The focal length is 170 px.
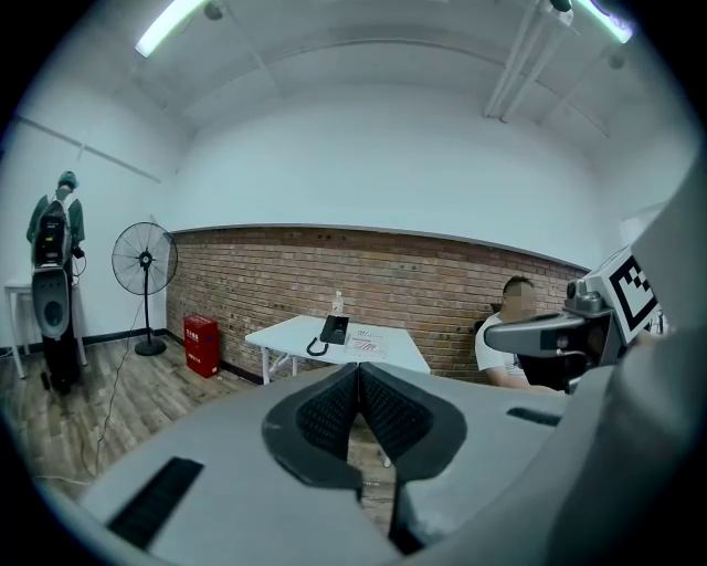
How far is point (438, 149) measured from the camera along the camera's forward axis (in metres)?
1.029

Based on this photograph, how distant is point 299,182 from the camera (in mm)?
1176

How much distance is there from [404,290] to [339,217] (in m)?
0.695

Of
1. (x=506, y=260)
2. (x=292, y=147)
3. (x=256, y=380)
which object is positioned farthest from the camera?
(x=256, y=380)

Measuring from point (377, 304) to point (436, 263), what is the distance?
0.532 metres

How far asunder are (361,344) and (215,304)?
5.429 feet

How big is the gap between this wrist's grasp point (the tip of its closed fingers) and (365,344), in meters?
0.649

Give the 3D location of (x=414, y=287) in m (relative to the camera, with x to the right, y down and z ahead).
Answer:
(0.434, 0.038, 1.166)

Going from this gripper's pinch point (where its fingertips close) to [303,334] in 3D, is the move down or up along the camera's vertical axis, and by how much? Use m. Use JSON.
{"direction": "down", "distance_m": 0.225}

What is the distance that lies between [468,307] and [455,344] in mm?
292

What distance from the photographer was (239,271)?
1403 millimetres

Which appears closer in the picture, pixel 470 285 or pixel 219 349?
pixel 470 285

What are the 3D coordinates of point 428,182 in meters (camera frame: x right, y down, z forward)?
(0.525, -0.715, 1.036)

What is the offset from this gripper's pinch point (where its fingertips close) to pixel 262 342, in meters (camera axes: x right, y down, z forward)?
(-0.421, 0.213, 0.560)

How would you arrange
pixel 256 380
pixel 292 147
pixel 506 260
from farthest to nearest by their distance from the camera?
pixel 256 380 → pixel 292 147 → pixel 506 260

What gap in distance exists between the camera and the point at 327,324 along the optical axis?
856 mm

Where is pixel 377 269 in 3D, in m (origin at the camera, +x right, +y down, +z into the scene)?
(0.165, -0.099, 1.210)

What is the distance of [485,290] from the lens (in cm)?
108.1

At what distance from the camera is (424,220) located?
40.64 inches

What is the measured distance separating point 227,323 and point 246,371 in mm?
526

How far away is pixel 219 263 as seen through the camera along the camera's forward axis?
1.453 meters

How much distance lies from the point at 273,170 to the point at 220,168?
33.52 inches

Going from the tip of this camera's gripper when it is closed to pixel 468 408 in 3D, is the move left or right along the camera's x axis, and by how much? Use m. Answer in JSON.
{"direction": "right", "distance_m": 0.032}

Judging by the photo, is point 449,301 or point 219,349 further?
point 219,349

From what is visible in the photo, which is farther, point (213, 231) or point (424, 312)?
point (213, 231)

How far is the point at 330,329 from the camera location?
2.691ft

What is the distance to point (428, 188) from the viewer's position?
103.5 cm
